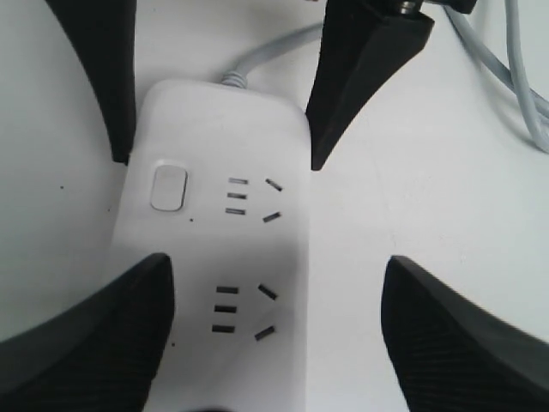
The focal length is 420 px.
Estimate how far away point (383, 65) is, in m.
0.149
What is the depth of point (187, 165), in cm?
15.7
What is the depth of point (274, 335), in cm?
14.2
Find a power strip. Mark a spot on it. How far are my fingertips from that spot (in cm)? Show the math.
Where the fingertips would meet: pixel (279, 306), depth ~ 12.0 cm
Power strip: pixel (216, 193), depth ~ 15.5 cm
Ahead = object depth - fingertip depth = 15.5 - 12.0 = 3.5 cm
Right of the fingertips ~ -2.3 cm
Down from the fingertips ~ -3.1 cm
Straight-line distance = sqrt(ahead**2 + right**2 + down**2) = sqrt(3.5**2 + (-2.3)**2 + (-3.1)**2) = 5.2 cm
